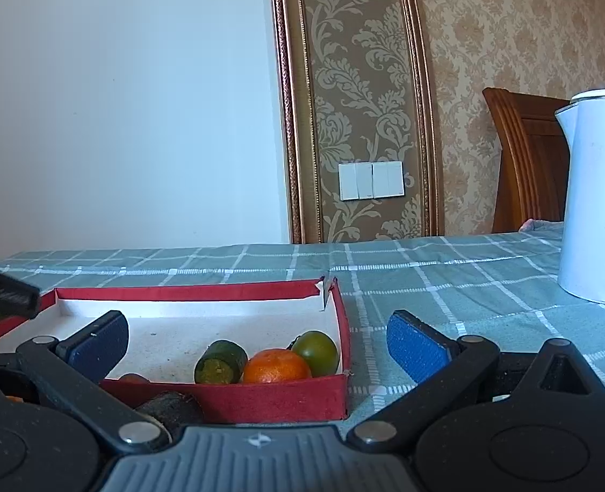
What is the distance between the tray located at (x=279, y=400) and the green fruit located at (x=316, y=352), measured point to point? 6cm
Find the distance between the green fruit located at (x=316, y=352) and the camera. 28cm
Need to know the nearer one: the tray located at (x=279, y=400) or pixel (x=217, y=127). the tray located at (x=279, y=400)
